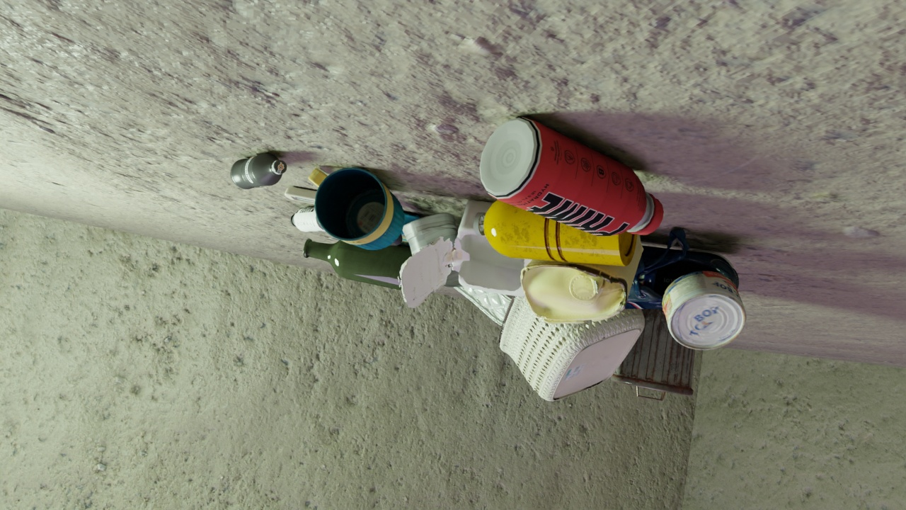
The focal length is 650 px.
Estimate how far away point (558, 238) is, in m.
0.634
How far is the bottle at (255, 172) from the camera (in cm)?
74.0
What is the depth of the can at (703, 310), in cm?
74.9
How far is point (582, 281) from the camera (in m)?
0.683
